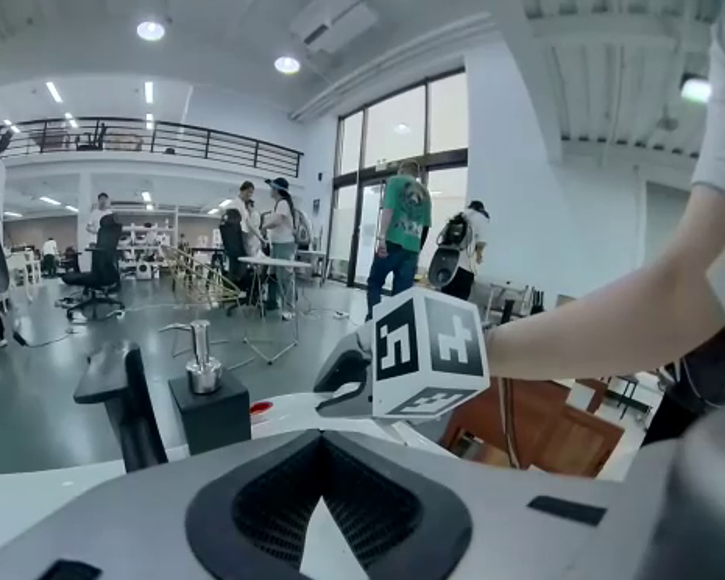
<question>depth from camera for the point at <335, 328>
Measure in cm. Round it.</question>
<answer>Roughly 228 cm.</answer>
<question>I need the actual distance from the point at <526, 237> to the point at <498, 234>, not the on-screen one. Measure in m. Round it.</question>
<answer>Roughly 0.35 m.</answer>
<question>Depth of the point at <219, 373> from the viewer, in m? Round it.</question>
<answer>Roughly 0.17 m.</answer>
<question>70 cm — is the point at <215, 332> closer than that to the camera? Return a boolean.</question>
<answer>False</answer>
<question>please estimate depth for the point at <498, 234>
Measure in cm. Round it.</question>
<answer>Roughly 295 cm.</answer>
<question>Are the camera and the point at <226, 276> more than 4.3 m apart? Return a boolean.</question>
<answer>False</answer>
